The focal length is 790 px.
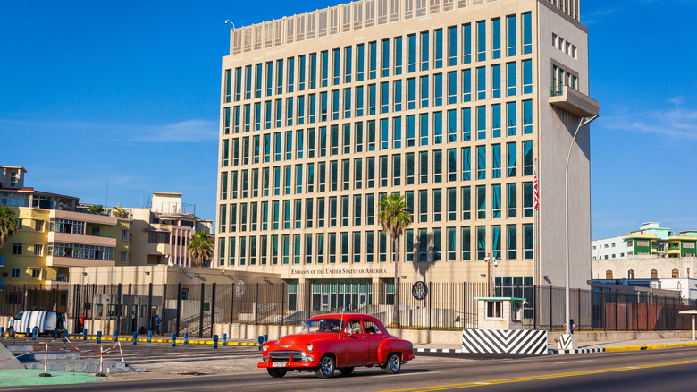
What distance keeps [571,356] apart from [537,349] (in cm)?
198

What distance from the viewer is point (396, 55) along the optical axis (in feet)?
249

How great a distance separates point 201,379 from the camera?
20.3 metres

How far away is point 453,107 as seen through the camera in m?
71.9

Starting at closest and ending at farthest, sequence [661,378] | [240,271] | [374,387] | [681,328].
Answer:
1. [374,387]
2. [661,378]
3. [681,328]
4. [240,271]

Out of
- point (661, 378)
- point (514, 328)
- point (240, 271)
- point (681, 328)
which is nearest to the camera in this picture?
point (661, 378)

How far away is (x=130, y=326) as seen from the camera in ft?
187

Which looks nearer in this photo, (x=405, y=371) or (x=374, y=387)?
(x=374, y=387)

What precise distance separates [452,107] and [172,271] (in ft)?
94.9

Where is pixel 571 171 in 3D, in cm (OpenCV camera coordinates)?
(2015, -222, 7100)

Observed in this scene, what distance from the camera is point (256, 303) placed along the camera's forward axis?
171 feet

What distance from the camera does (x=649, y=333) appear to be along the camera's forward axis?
57219 millimetres

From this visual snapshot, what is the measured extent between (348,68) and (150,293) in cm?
3632

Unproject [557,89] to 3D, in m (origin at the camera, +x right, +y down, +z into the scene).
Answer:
(18.43, -9.35, 69.38)

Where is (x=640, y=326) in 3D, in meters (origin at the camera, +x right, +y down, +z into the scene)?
(21.02, 9.37, 56.59)

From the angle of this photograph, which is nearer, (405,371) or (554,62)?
(405,371)

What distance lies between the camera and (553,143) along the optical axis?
2704 inches

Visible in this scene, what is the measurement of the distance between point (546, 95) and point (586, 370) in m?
48.2

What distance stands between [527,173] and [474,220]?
646cm

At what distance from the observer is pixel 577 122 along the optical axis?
240 ft

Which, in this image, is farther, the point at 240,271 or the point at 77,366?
the point at 240,271

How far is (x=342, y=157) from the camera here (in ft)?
259

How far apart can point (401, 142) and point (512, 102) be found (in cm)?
1163
